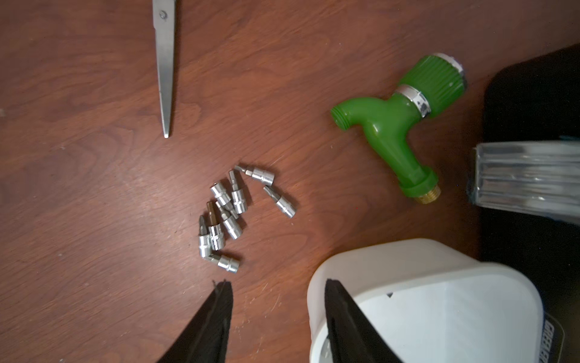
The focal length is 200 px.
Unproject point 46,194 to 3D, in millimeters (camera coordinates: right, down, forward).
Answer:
(-190, 13, 165)

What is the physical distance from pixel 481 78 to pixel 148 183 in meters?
0.293

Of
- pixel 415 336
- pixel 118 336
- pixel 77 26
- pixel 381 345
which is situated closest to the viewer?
pixel 381 345

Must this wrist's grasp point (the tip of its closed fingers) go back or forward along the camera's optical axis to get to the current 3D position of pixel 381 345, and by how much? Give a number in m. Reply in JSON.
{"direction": "back", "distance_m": 0.033}

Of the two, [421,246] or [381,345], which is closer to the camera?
[381,345]

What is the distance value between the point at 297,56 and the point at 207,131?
9.0 centimetres

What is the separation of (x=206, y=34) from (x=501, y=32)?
0.779ft

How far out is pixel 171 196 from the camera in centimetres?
17.3

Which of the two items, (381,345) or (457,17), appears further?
(457,17)

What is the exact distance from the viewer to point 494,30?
16.6 cm

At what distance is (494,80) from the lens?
6.63 inches

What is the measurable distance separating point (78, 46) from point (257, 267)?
0.697 feet

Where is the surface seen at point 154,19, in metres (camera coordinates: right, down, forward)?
(-0.090, -0.106, 0.145)

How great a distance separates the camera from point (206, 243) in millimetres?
174

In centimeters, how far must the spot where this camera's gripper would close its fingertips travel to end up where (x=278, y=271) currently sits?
10.4

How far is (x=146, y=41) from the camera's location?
0.148 metres

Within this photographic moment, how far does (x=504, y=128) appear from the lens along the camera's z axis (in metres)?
0.156

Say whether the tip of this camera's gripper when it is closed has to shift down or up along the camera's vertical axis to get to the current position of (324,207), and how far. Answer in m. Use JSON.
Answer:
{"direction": "up", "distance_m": 0.027}

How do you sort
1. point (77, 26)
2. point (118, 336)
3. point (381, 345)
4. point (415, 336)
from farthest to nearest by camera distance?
point (415, 336) → point (118, 336) → point (77, 26) → point (381, 345)

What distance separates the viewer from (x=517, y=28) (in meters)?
0.167

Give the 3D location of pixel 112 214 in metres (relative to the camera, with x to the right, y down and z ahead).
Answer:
(-0.142, 0.029, 0.172)

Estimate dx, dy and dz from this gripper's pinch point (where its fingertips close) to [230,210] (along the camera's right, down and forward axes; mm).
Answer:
(-43, -25, 78)

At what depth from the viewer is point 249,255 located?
18.9cm

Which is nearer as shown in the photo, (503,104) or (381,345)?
(381,345)

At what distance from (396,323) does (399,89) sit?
0.216m

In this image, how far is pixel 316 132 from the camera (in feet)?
0.563

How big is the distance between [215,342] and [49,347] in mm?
251
